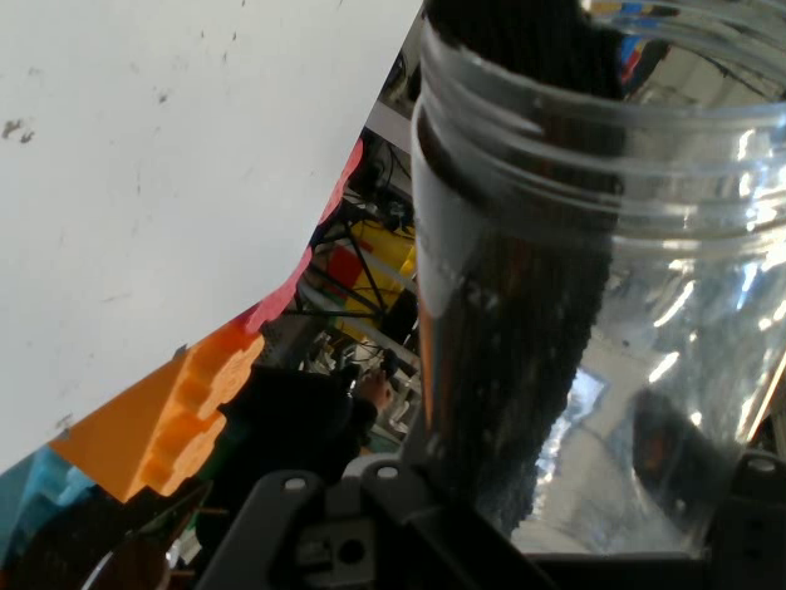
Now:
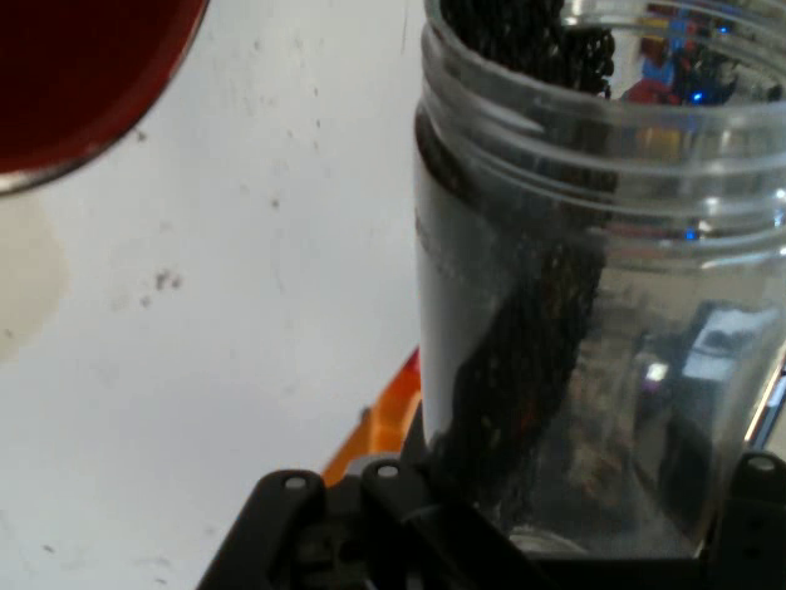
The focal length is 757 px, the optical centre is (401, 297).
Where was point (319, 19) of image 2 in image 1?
out of view
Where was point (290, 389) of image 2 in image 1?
[112, 302]
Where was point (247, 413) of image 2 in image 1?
[57, 310]
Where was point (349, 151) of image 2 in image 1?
[256, 79]
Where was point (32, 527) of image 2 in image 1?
out of view
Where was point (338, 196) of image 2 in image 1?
[229, 120]
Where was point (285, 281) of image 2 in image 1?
[145, 186]
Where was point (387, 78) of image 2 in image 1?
[317, 23]
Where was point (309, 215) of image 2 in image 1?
[194, 127]
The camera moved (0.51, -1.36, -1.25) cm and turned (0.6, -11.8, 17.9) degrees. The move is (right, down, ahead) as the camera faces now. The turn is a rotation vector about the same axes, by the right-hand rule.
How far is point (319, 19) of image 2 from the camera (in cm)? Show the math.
Match in image 1: out of view, so can't triangulate
Estimated depth ≈ 38.9 cm
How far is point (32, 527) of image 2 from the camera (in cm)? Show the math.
Match in image 1: out of view, so can't triangulate
Estimated depth ≈ 28.3 cm
